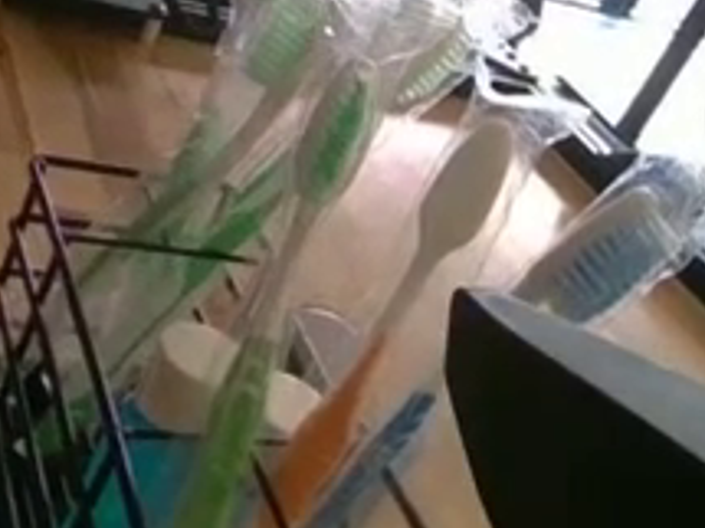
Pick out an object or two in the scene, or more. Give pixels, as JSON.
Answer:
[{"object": "organiser", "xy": [67, 375]}]

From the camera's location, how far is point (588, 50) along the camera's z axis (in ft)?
12.57

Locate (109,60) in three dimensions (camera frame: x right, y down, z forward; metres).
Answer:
(-0.145, -0.121, 0.615)

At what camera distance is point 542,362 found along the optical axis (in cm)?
9.3

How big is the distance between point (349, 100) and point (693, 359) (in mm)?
445

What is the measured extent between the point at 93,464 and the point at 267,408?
5.6cm

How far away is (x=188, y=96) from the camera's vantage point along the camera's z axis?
2.037 ft

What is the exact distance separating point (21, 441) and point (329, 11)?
17.2 cm

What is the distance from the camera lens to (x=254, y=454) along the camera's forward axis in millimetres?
246

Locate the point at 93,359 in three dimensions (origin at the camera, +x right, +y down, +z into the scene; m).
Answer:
(-0.062, 0.023, 0.252)

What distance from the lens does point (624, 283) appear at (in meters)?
0.23

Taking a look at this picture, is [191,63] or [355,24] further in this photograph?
[191,63]

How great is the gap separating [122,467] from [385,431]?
61mm

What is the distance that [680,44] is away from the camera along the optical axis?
353.2cm

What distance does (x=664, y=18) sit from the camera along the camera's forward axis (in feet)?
12.99

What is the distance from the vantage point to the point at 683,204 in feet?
0.76
